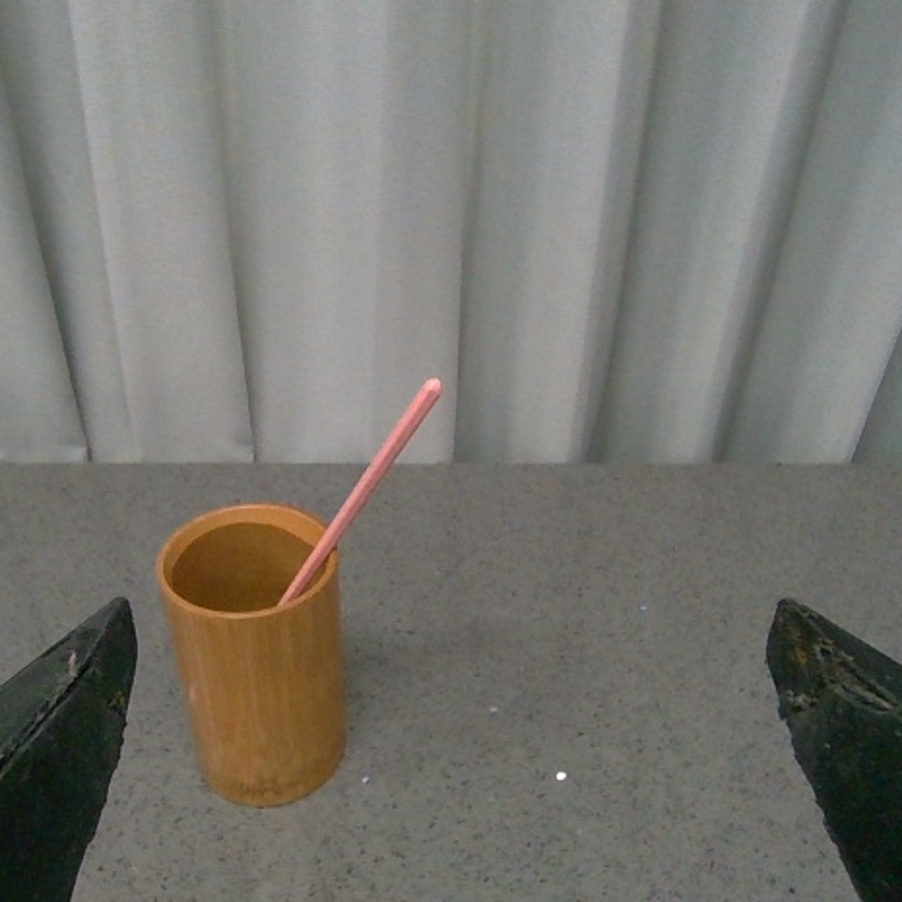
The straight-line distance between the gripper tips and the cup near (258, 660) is 24.4 cm.
